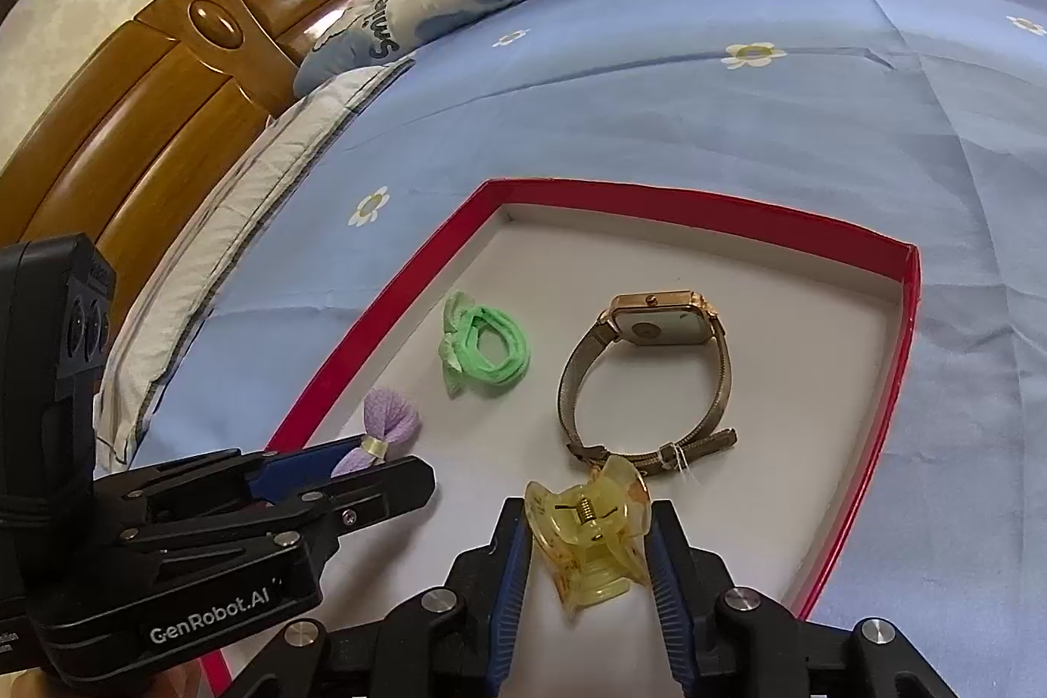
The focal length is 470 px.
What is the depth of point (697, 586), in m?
0.08
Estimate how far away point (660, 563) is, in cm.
9.6
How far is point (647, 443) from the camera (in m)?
0.15
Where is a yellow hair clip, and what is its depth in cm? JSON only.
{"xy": [590, 529], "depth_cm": 11.3}
